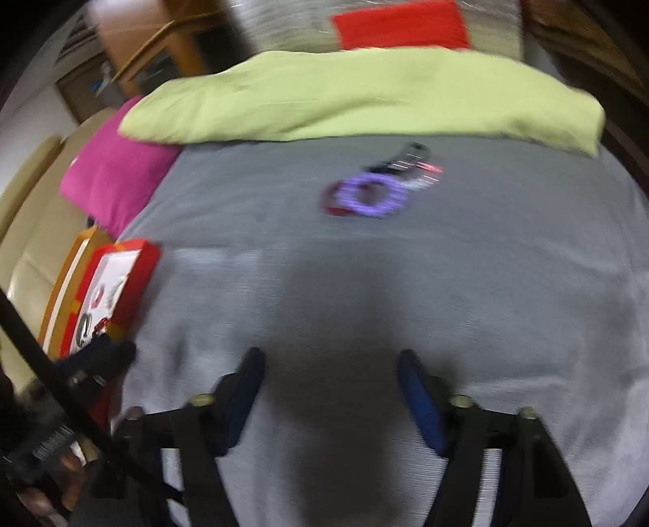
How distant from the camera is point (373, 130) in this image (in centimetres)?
28.6

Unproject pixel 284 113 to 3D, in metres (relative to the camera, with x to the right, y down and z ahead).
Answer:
(-0.064, -0.247, 0.291)

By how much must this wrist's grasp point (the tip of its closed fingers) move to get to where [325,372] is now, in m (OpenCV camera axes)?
(-0.003, 0.019, 0.026)

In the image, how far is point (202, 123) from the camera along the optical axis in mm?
312

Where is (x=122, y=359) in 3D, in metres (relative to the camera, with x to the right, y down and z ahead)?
(-0.140, 0.050, 0.121)

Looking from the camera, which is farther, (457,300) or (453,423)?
(457,300)

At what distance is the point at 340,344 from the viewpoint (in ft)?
0.53

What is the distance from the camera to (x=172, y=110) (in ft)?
0.97

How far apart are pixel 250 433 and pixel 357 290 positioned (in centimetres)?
12.9

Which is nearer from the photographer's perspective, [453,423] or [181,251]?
[453,423]

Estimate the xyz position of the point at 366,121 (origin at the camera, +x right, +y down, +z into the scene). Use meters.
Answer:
(0.052, -0.223, 0.284)

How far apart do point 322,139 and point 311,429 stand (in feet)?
1.13

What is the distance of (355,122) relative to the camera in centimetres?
28.8

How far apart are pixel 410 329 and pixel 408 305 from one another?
1.7 centimetres

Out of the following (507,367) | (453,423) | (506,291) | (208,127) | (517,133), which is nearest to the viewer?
(453,423)

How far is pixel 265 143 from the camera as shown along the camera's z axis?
35.2 centimetres

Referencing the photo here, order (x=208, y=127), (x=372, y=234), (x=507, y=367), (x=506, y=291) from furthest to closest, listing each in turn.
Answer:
(x=208, y=127) > (x=372, y=234) > (x=506, y=291) > (x=507, y=367)

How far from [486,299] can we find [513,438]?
0.374 feet

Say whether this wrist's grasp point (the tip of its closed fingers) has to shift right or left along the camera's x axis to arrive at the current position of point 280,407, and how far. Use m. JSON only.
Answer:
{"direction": "left", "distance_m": 0.033}

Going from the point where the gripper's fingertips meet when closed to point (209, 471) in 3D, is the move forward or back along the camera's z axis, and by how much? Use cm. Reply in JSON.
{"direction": "back", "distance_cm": 8.4}

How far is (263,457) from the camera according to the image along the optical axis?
135 mm

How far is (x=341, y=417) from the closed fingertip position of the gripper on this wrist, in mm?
45

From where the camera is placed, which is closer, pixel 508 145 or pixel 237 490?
pixel 237 490

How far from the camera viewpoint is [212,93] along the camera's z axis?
0.949 ft

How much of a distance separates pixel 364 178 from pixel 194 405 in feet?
0.73

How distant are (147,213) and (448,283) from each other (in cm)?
47.5

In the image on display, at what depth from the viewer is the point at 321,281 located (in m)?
0.19
